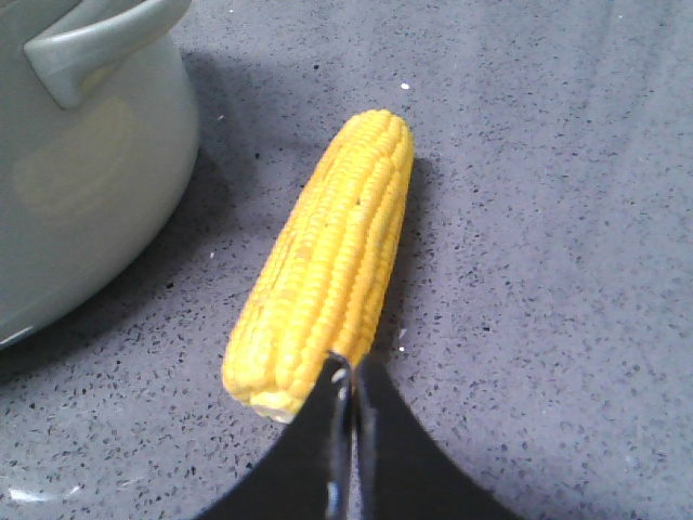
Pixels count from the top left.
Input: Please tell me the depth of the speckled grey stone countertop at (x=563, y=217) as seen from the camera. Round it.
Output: About 26 cm.
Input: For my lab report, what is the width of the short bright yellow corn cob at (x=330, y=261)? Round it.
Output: About 5 cm.
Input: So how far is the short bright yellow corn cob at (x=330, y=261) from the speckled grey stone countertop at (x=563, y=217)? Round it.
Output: About 13 cm.
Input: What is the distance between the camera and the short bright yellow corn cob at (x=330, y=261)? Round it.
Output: About 20 cm.
